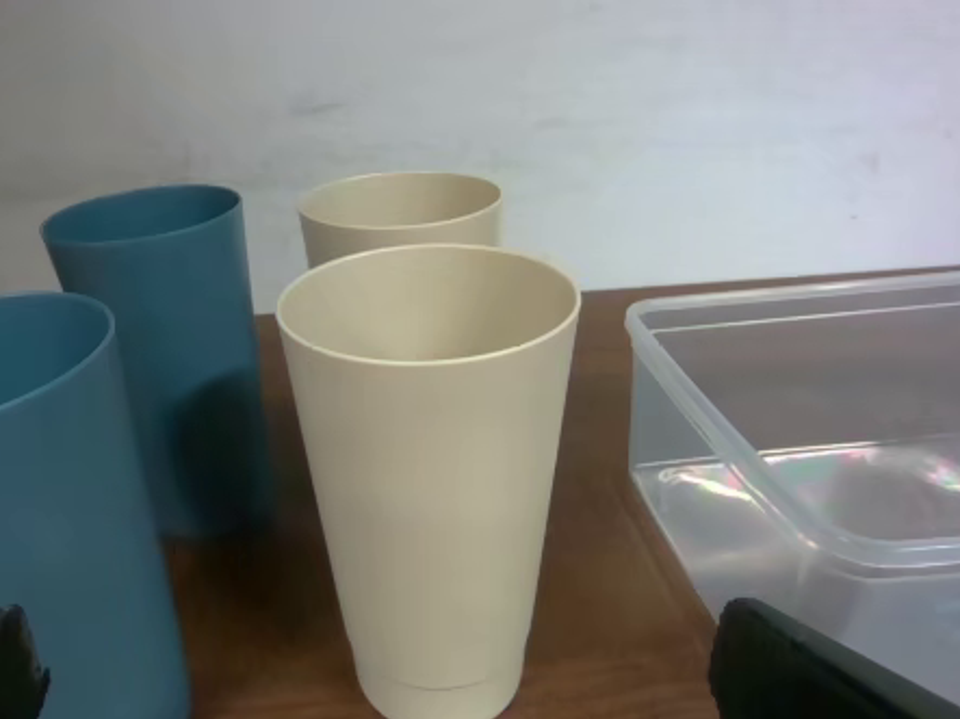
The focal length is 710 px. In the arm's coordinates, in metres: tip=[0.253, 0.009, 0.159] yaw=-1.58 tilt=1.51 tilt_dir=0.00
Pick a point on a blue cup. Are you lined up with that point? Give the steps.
Blue cup: pixel (148, 245)
Spot straight below the gripper: below the picture
Error right in the picture ≈ -0.096 m
Error up in the picture ≈ 0.207 m
Picture right, in the arm's axes = (cos(yaw), sin(yaw)) = (cos(-1.58), sin(-1.58)) = (-0.009, -1.000)
Picture up, in the arm's axes = (-sin(yaw), cos(yaw)) = (1.000, -0.009)
Move = error right * picture right + error up * picture up = -0.096 * (-0.009, -1.000) + 0.207 * (1.000, -0.009) = (0.208, 0.094) m
Target = tip + move = (0.253, 0.009) + (0.208, 0.094) = (0.461, 0.103) m
Length of the move = sqrt(0.208^2 + 0.094^2) = 0.228 m
Lined up (within 0.02 m)? 0.228 >= 0.02, so no
